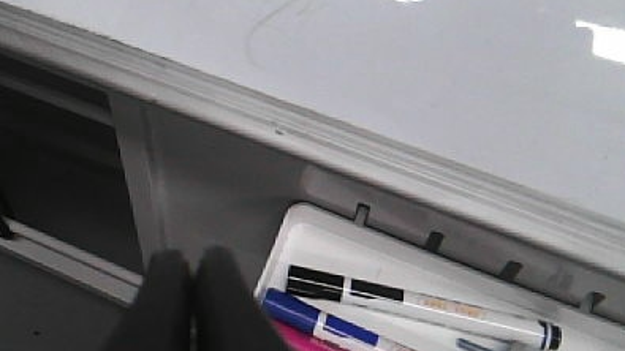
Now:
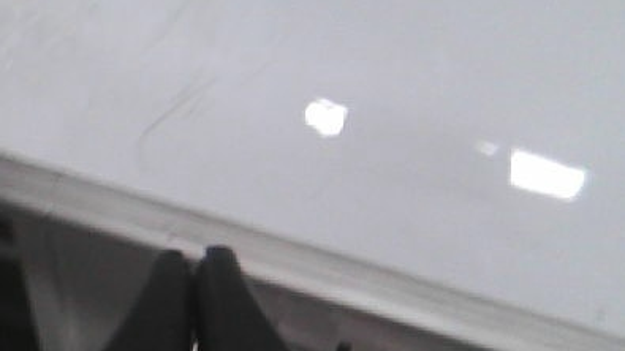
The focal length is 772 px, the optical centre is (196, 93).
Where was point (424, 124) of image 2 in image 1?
[568, 39]
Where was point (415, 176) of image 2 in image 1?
[549, 94]
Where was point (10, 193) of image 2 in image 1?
[113, 81]
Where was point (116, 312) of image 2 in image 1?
[206, 181]
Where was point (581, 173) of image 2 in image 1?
out of view
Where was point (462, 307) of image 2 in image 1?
[583, 230]
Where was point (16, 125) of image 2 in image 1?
[119, 12]
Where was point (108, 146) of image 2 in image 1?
[214, 39]
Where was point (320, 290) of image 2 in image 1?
[430, 201]
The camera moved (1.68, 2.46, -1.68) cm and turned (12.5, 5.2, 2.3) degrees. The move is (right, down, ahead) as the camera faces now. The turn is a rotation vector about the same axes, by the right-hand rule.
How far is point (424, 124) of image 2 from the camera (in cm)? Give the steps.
Same point in image 1: (568, 39)
Lens distortion: small
With the camera's turn undone = (568, 39) rotated by (-12.5, -5.2, -2.3) degrees = (488, 194)
Shift in y = 194 - 124 = 70 px
Pixels from centre = 194 - 93 = 101 px
Depth = (focal length · move down - pixels from centre · move ahead) / shift = (772 · 2.46 - 101 · (-1.68)) / 70 = (1899.12 - (-169.68)) / 70 = 2068.8 / 70 = 29.6 cm
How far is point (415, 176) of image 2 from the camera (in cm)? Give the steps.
Same point in image 1: (549, 94)
Lens distortion: small
With the camera's turn undone = (549, 94) rotated by (-12.5, -5.2, -2.3) degrees = (477, 249)
Shift in y = 249 - 176 = 73 px
Pixels from centre = 249 - 93 = 156 px
Depth = (focal length · move down - pixels from centre · move ahead) / shift = (772 · 2.46 - 156 · (-1.68)) / 73 = (1899.12 - (-262.08)) / 73 = 2161.2 / 73 = 29.6 cm
